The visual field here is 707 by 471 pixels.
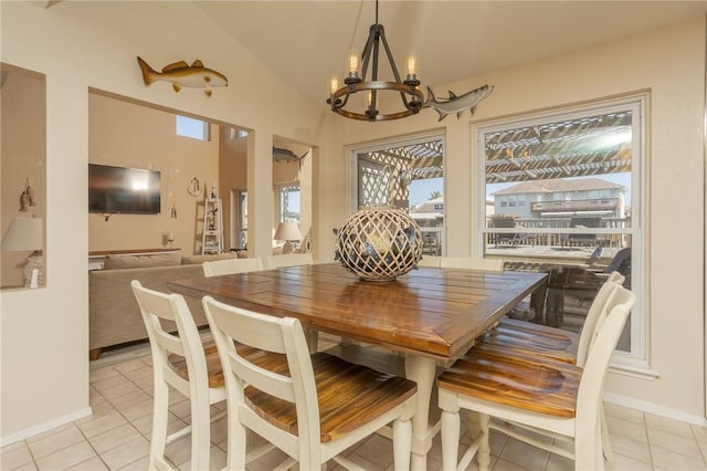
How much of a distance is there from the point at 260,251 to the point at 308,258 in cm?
67

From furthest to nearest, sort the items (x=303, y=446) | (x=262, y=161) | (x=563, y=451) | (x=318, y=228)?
(x=318, y=228) > (x=262, y=161) > (x=563, y=451) > (x=303, y=446)

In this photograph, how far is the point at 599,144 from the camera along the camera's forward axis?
244 centimetres

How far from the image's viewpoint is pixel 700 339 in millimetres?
2020

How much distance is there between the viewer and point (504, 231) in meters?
2.84

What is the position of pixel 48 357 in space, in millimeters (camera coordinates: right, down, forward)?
(-1716, 686, 1969)

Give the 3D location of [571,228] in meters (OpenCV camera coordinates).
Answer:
(1.58, -0.05, 2.54)

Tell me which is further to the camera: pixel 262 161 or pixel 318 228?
pixel 318 228

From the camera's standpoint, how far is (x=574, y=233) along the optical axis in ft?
8.28

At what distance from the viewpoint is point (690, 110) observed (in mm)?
2035

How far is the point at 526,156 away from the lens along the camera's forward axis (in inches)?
107

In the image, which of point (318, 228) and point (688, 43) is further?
point (318, 228)

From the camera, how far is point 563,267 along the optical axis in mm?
2598

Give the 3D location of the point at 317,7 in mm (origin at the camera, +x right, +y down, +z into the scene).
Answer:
(-253, -1609, 2473)

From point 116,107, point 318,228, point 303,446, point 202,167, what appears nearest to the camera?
point 303,446

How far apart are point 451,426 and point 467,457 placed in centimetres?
33

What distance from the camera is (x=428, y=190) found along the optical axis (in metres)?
3.32

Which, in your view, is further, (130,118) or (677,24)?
(130,118)

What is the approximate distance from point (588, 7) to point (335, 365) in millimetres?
2454

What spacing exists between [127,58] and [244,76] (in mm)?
929

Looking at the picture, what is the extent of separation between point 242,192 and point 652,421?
23.8 ft

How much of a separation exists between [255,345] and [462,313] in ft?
2.01

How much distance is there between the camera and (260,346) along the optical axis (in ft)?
3.02
